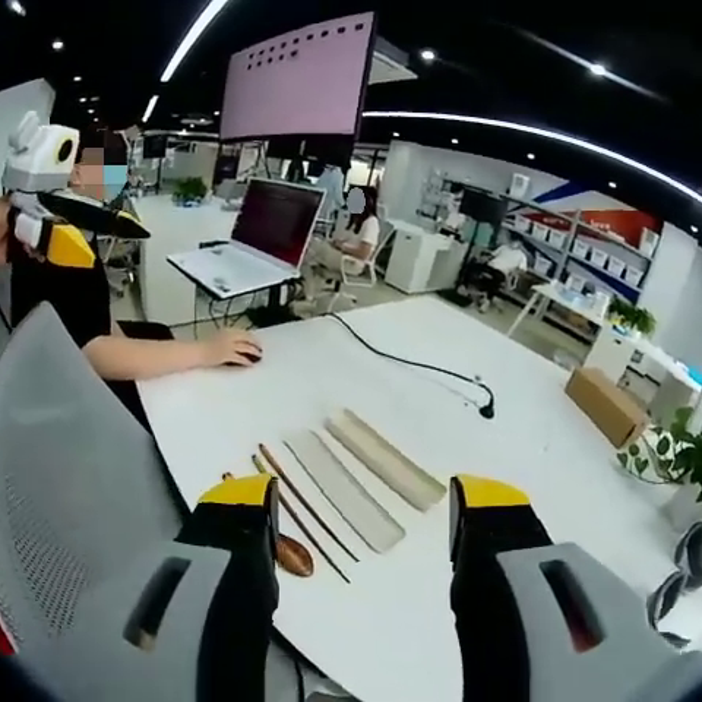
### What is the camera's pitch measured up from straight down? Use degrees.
60

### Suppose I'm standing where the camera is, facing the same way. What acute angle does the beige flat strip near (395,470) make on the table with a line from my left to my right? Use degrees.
46

